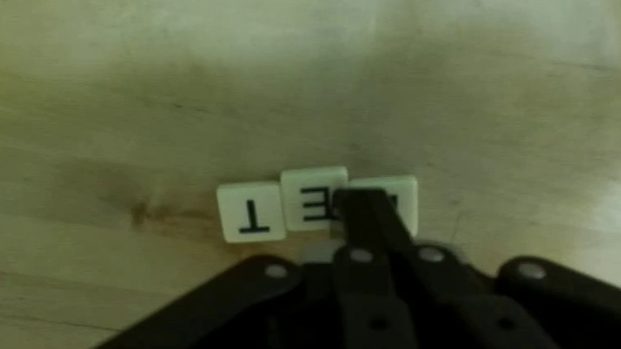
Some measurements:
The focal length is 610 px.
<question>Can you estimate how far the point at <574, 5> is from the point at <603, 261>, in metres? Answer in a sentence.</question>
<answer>The Euclidean distance from the point at <603, 261> to the point at <574, 5> measures 0.080 m.</answer>
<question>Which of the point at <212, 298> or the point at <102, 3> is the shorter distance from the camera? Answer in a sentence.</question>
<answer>Of the point at <212, 298> and the point at <102, 3>, the camera is closer to the point at <212, 298>.</answer>
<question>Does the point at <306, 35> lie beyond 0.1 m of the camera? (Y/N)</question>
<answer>Y</answer>
